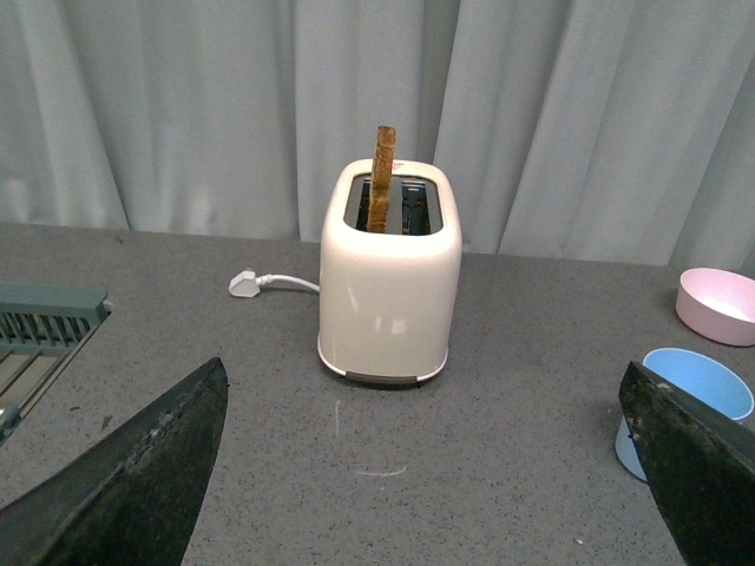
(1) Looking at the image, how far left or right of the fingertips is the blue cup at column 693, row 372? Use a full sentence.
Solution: The lateral offset of the blue cup at column 693, row 372 from the gripper fingertips is 10.4 in to the right.
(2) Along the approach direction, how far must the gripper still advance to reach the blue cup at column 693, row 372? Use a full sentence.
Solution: The approach-axis offset between the TCP and the blue cup at column 693, row 372 is 9.3 in.
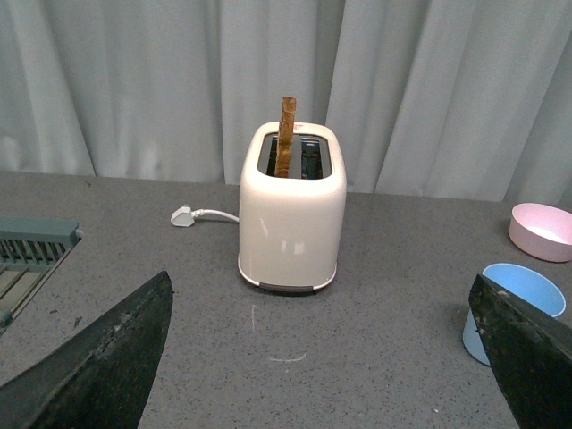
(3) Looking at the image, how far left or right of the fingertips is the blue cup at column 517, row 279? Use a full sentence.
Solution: The lateral offset of the blue cup at column 517, row 279 from the gripper fingertips is 10.1 in to the right.
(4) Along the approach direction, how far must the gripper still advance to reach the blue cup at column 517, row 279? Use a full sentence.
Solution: The approach-axis offset between the TCP and the blue cup at column 517, row 279 is 9.4 in.
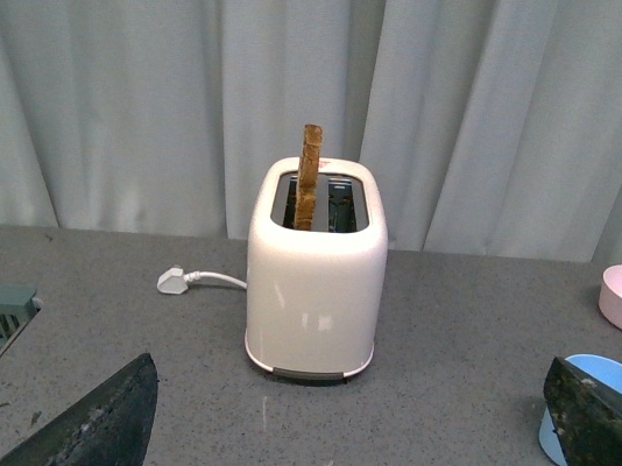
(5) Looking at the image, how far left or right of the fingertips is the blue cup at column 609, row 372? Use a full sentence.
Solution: The lateral offset of the blue cup at column 609, row 372 from the gripper fingertips is 10.2 in to the right.
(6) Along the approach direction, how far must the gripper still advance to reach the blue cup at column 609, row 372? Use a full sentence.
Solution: The approach-axis offset between the TCP and the blue cup at column 609, row 372 is 9.2 in.
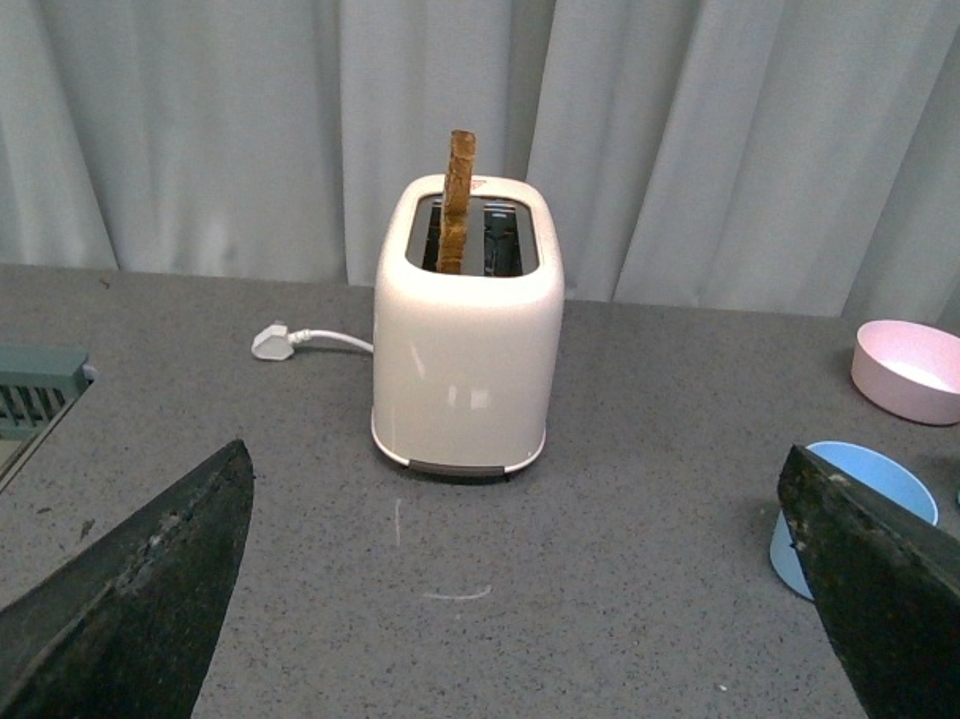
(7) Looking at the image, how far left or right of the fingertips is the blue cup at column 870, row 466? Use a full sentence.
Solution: The lateral offset of the blue cup at column 870, row 466 from the gripper fingertips is 10.2 in to the right.
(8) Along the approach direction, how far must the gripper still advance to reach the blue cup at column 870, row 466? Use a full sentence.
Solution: The approach-axis offset between the TCP and the blue cup at column 870, row 466 is 9.2 in.
